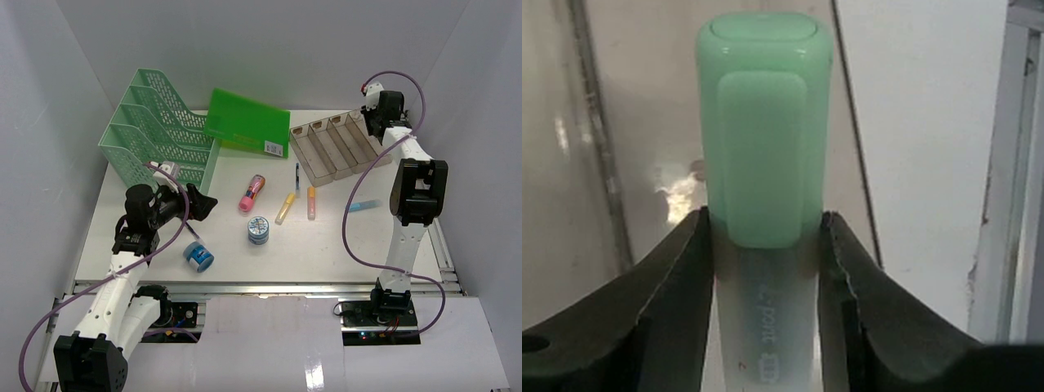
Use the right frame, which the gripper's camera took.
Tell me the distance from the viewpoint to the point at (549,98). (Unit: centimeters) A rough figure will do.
23 cm
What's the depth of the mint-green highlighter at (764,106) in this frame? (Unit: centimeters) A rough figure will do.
11 cm
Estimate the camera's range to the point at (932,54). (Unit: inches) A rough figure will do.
11 in
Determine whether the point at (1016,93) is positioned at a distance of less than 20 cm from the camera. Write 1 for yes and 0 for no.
0
